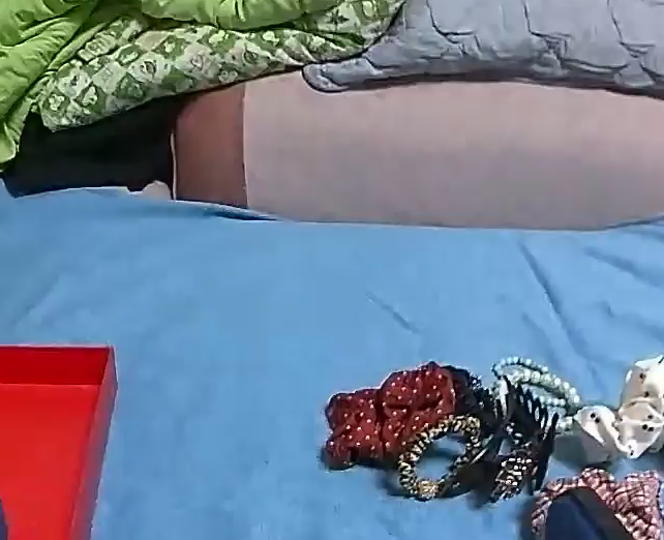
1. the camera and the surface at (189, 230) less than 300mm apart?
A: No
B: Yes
A
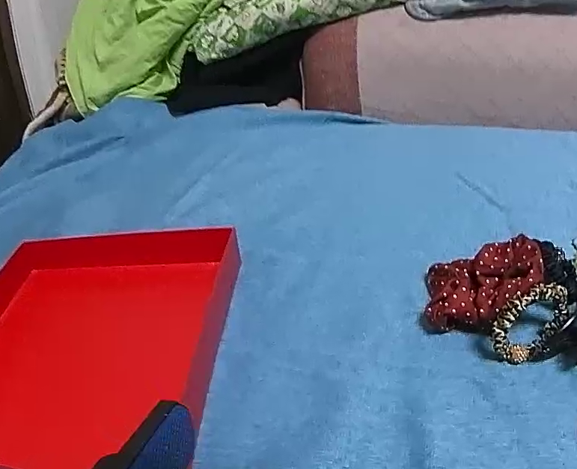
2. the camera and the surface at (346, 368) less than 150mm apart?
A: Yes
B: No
B
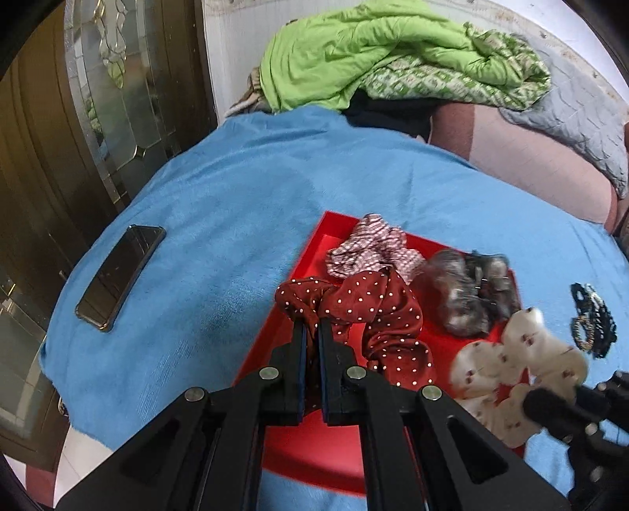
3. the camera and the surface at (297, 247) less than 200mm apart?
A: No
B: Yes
A
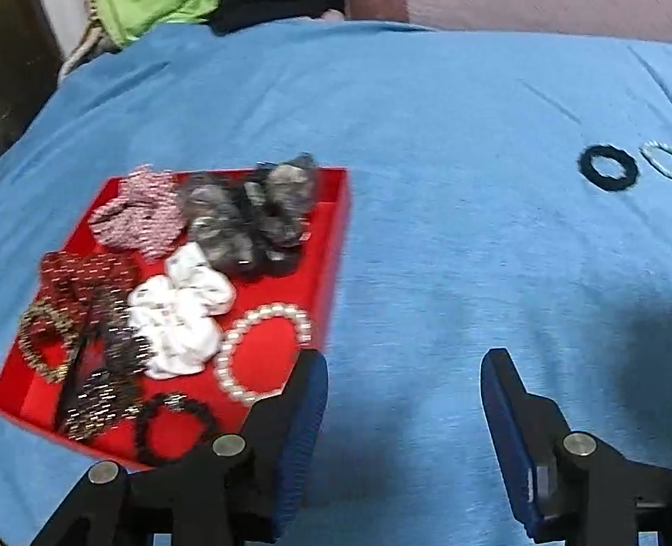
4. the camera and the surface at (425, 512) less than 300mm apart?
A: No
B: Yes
B
